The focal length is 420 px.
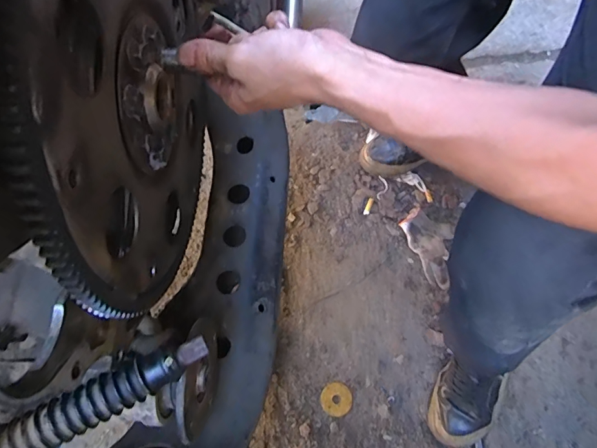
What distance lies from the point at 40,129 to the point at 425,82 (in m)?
0.226

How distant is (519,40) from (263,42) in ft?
3.527

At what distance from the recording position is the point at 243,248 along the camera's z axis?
54.9 centimetres

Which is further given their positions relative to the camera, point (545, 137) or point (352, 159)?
point (352, 159)

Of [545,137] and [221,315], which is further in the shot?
[221,315]

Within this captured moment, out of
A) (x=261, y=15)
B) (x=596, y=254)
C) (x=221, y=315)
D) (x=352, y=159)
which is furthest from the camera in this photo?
(x=352, y=159)

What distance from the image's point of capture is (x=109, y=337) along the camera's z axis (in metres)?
0.313

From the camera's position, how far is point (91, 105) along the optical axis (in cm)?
22.8

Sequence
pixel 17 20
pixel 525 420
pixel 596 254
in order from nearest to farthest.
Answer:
1. pixel 17 20
2. pixel 596 254
3. pixel 525 420

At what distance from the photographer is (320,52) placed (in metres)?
0.289

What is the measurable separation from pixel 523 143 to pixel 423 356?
651 mm

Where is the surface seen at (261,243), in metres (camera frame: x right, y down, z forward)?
(-0.049, 0.026, 0.549)

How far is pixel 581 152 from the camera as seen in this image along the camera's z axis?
233mm

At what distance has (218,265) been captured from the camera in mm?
542

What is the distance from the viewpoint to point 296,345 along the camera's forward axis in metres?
0.837

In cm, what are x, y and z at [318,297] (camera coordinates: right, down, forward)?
(4.1, 15.2, 87.2)

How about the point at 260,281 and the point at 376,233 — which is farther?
the point at 376,233

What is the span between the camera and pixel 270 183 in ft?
1.938

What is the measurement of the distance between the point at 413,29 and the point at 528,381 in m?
0.666

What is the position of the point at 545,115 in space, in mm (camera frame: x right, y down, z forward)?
(146, -64, 248)

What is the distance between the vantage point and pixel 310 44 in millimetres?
290

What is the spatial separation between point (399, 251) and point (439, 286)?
0.107 metres

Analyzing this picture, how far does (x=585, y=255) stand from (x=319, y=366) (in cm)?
61.3
